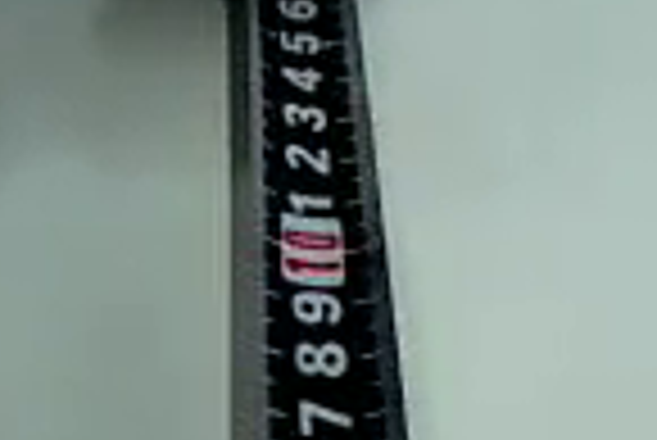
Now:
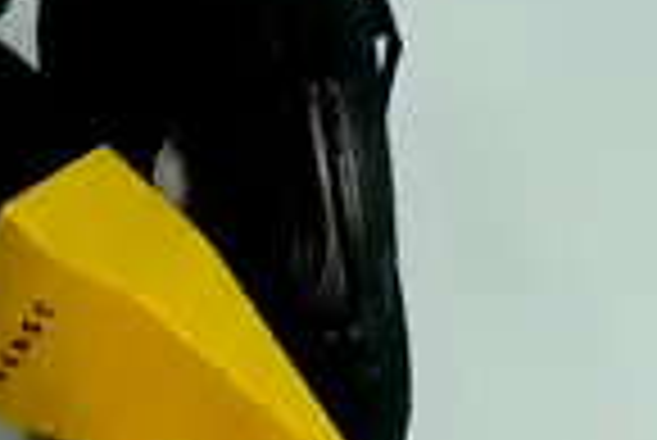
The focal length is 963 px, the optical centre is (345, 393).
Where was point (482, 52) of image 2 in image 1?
out of view
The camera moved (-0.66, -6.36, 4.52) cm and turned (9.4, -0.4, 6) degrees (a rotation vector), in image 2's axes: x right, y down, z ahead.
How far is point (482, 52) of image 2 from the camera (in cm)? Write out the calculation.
In image 1: out of view, so can't triangulate
Depth ~ 22.3 cm
